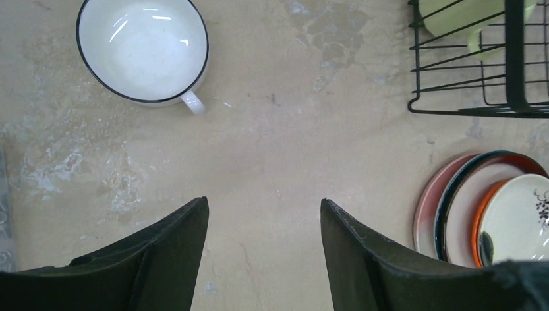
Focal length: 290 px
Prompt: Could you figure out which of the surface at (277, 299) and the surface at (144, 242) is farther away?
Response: the surface at (277, 299)

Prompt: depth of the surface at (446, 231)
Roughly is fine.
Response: 357 millimetres

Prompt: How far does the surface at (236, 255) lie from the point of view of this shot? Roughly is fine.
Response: 338 millimetres

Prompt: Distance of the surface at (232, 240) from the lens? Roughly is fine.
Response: 335 millimetres

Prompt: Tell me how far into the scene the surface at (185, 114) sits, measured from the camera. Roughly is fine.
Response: 311 millimetres

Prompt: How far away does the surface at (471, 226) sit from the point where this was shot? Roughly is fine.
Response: 355 millimetres

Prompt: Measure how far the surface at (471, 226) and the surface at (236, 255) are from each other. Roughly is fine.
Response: 297 millimetres

